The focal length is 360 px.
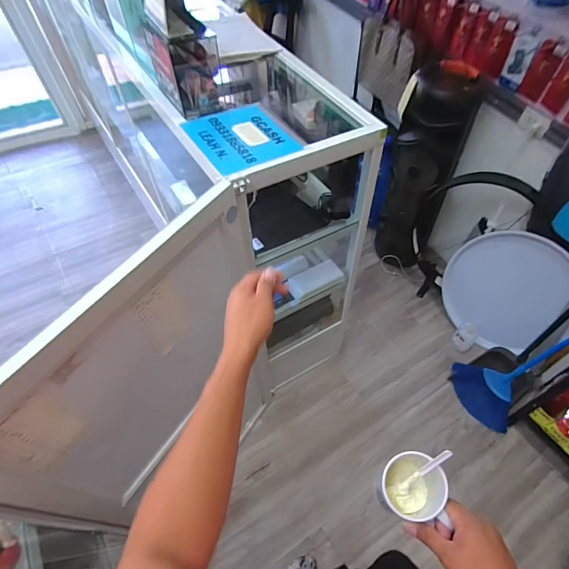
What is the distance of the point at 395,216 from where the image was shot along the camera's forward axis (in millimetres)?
1733

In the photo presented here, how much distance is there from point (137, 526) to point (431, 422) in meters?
1.411

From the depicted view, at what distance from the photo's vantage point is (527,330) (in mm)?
1416

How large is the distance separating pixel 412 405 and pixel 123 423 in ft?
4.014

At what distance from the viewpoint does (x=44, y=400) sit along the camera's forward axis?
0.542m

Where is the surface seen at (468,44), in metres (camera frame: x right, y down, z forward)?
(0.676, -0.842, 1.367)

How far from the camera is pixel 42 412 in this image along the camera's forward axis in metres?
0.548

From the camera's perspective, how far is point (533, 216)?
1354mm

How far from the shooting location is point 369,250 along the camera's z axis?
2.034m

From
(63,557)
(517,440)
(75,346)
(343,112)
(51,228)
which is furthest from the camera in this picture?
(51,228)

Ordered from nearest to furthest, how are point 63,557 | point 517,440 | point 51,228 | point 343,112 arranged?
point 63,557 → point 343,112 → point 517,440 → point 51,228

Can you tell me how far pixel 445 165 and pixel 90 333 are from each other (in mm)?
1409

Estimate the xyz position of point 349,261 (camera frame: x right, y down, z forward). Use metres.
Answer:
(0.222, -0.065, 1.166)

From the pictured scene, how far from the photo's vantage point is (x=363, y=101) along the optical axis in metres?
1.977

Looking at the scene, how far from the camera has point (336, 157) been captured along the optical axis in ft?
2.742

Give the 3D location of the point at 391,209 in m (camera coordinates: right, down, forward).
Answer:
(0.524, -0.338, 1.728)

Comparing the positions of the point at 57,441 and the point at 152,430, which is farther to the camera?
the point at 152,430

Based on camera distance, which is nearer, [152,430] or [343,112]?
[152,430]

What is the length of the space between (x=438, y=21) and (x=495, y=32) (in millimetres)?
230

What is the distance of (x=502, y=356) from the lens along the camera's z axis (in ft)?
5.032

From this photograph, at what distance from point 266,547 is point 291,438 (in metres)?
0.394

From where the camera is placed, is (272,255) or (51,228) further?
(51,228)

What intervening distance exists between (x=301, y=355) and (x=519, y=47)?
132.8cm
